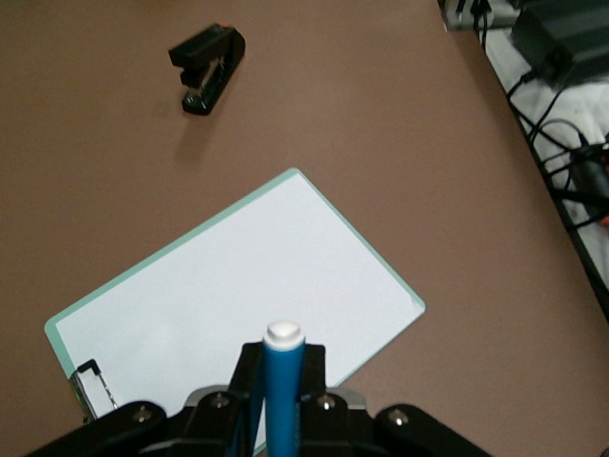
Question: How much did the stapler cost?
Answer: The photo doesn't show what the black stapler cost, so I can't tell.

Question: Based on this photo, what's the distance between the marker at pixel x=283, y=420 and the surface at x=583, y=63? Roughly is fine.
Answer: 59 centimetres.

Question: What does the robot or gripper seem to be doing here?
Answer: It seems to be holding a blue marker-like object with a white end over a clipboard, perhaps to write on it or put it down.

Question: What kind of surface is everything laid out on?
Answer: The things are on a plain, flat brown surface.

